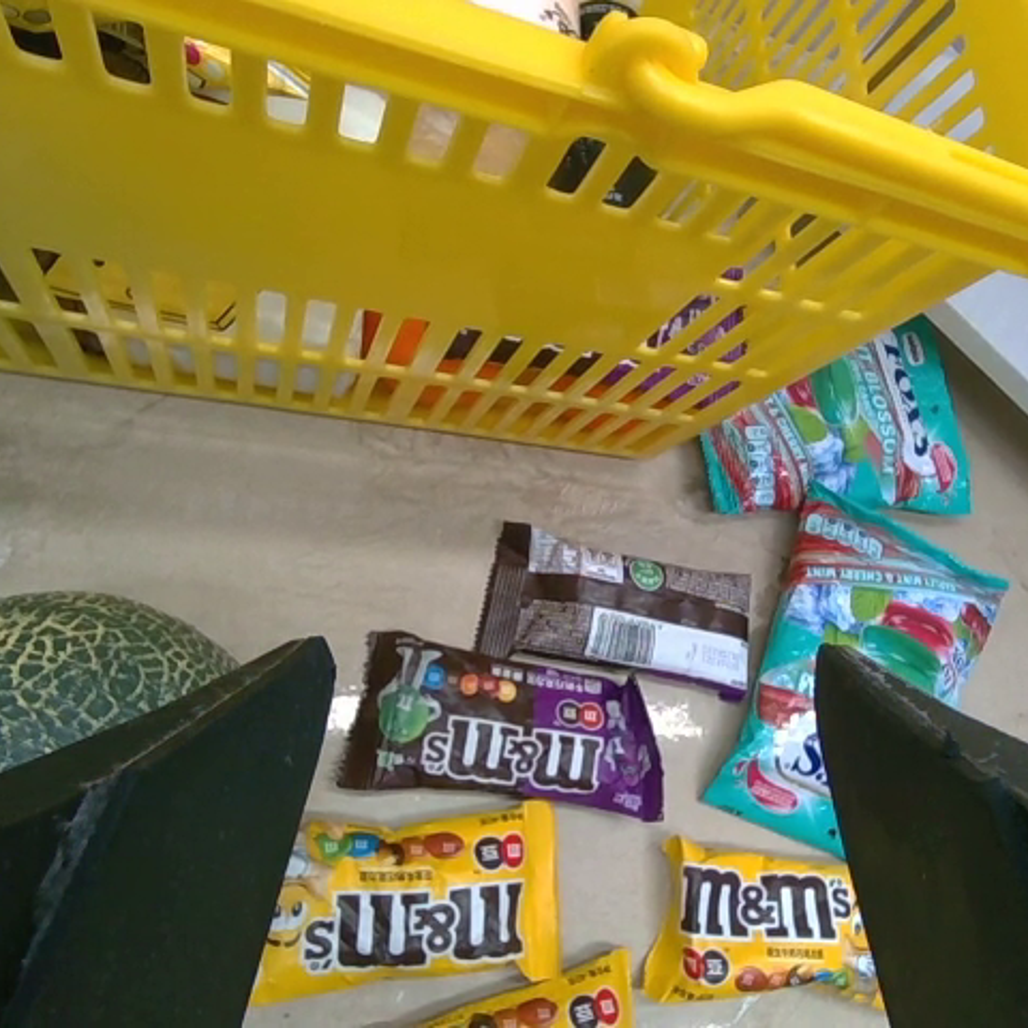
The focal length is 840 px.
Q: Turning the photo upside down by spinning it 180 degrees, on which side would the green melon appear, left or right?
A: right
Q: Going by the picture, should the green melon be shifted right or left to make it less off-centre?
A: right
